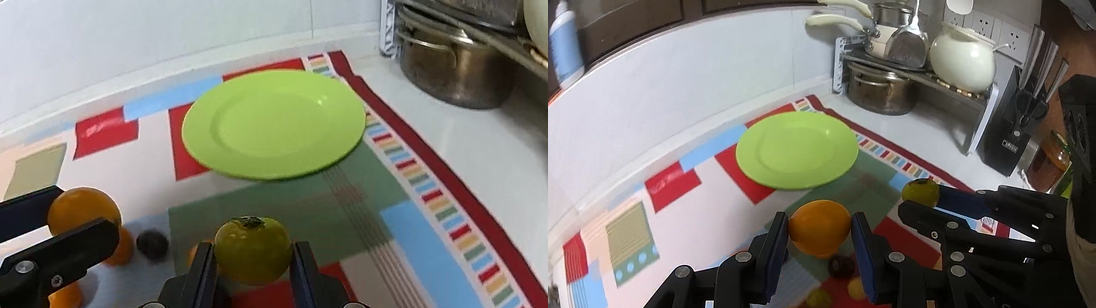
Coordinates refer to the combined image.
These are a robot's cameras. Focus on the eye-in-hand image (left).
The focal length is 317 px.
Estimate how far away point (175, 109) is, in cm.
44.5
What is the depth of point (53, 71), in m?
0.396
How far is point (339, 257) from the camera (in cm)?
24.5
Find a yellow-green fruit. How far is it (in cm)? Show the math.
Pixel: (254, 249)
Opposite edges: (215, 257), (292, 245)
Size in pixels = √((292 - 215)² + (257 - 245)²) = 78 px
True size ≈ 2.8 cm
Distance = focal length × true size / size in pixels = 317 × 2.8 / 78 = 11.4 cm
